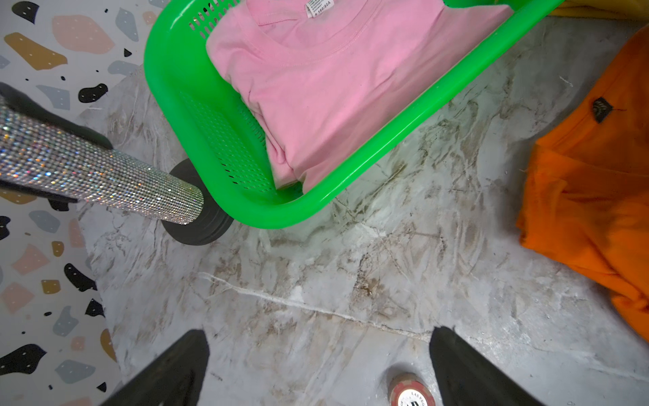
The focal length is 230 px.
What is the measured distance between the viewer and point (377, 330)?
23.6 cm

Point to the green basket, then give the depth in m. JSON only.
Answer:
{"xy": [175, 105], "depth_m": 0.221}

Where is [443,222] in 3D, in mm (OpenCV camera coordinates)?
(131, 13, 241)

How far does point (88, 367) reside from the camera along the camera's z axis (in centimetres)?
29.9

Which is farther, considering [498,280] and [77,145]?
[498,280]

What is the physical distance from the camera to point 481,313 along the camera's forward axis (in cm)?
22.1

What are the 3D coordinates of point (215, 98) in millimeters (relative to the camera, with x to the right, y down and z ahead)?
(-137, -134, 295)

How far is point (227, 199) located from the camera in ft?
0.623

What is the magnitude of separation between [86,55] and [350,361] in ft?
1.806

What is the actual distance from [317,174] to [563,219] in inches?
9.04

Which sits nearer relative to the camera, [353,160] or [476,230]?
[353,160]

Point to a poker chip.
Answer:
(411, 394)

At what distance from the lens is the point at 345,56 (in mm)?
264

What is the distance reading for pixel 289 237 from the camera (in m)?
0.271

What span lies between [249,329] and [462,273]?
238mm

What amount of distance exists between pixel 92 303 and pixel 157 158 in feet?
0.764

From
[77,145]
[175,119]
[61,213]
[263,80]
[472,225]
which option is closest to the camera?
[77,145]

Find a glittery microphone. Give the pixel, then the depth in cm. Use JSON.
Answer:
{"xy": [87, 175], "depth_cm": 13.6}

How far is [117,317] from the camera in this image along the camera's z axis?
0.300 meters

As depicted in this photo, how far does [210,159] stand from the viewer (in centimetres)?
20.5

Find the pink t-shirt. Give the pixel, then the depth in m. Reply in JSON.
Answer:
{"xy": [333, 97], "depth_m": 0.262}
